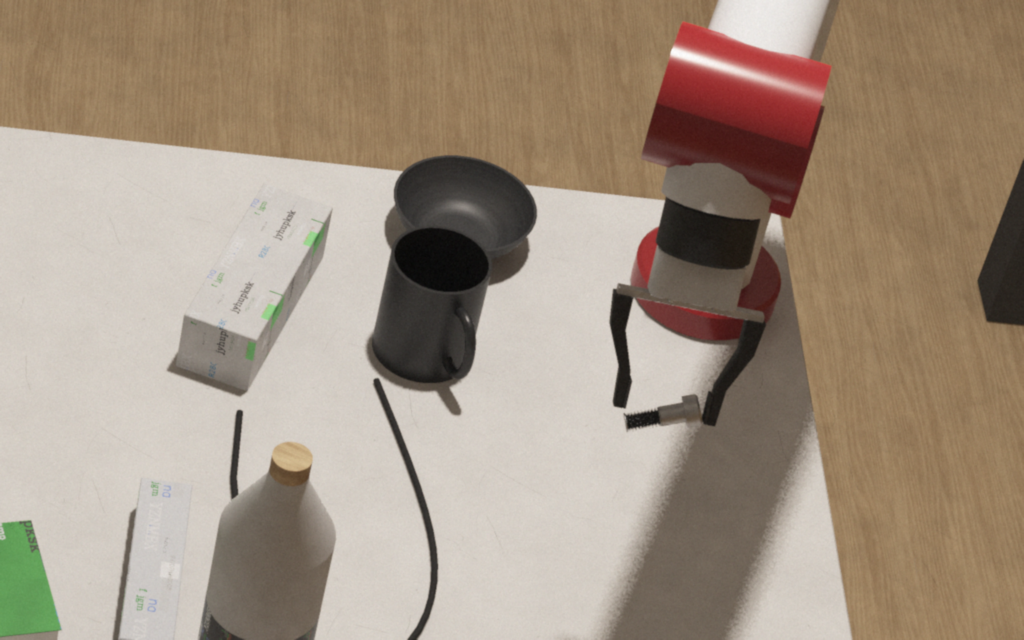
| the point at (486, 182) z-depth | 3.1 m |
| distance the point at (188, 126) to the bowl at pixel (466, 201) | 1.3 m |
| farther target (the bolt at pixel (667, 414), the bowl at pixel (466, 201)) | the bowl |
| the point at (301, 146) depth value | 4.3 m |
